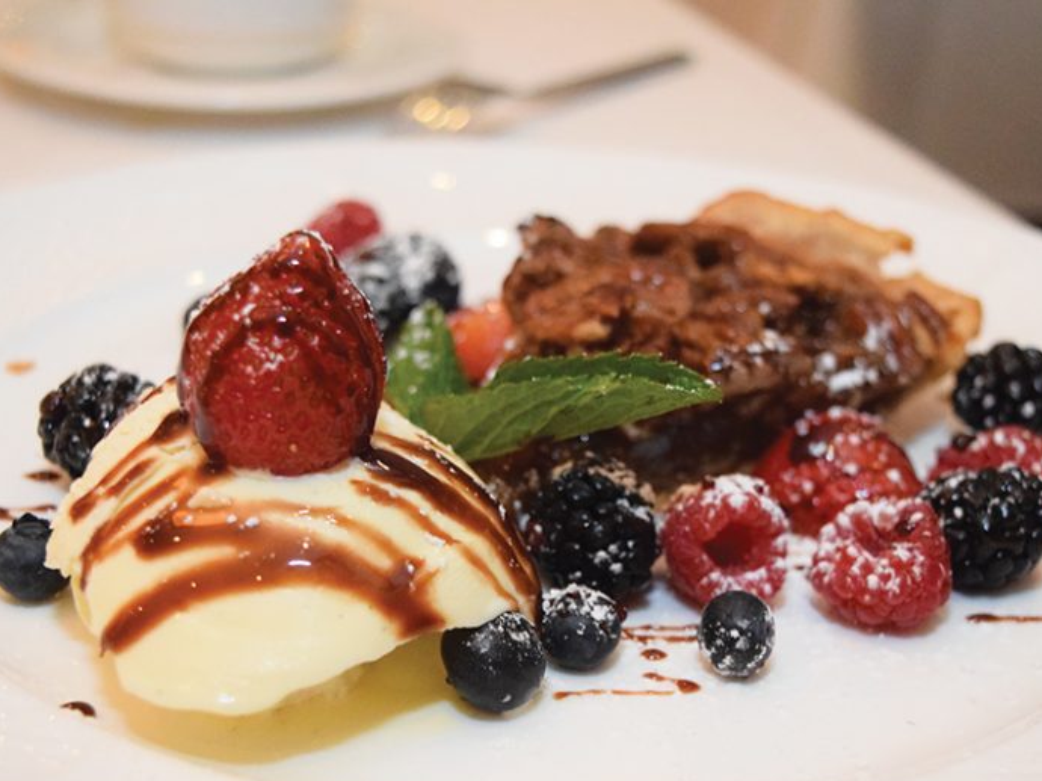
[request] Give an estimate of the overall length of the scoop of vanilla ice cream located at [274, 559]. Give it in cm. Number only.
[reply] 6.7
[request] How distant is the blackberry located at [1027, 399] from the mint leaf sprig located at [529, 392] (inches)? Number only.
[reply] 3.7
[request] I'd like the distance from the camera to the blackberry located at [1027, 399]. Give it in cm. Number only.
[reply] 34.4
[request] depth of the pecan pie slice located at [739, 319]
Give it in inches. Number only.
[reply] 13.5
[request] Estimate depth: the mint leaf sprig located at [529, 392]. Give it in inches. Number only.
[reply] 12.0
